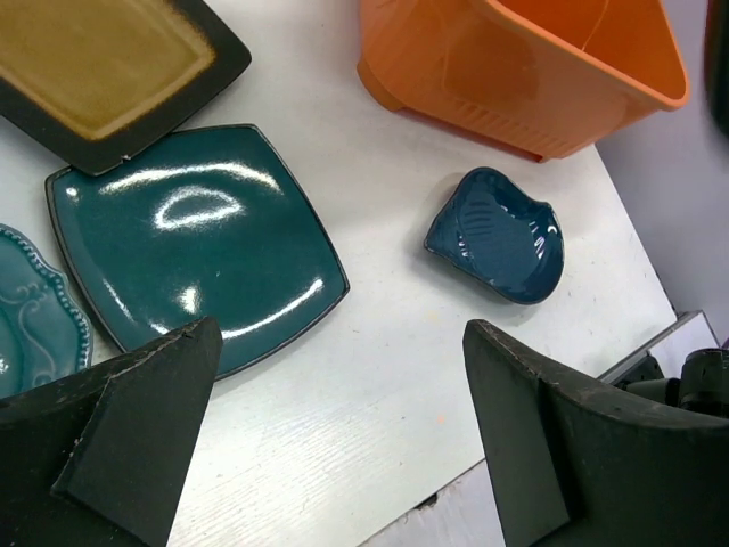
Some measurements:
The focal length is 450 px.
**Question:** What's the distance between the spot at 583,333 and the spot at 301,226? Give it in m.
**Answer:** ~0.391 m

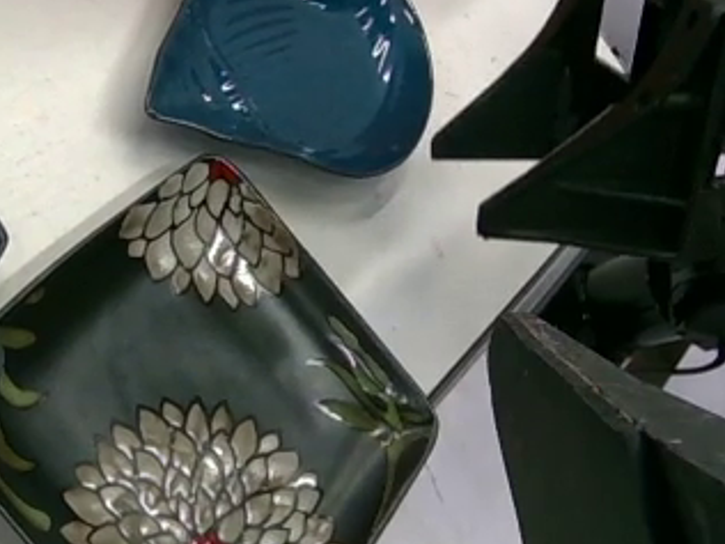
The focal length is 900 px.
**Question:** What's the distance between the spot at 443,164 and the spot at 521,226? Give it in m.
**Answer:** ~0.220 m

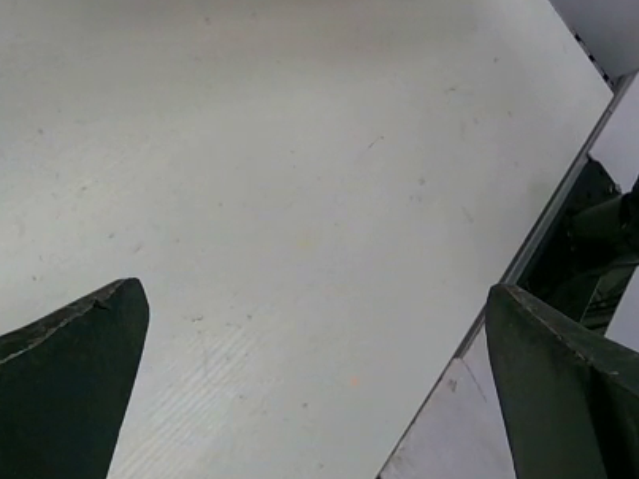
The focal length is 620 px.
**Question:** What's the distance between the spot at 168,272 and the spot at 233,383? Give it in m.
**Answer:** ~0.075 m

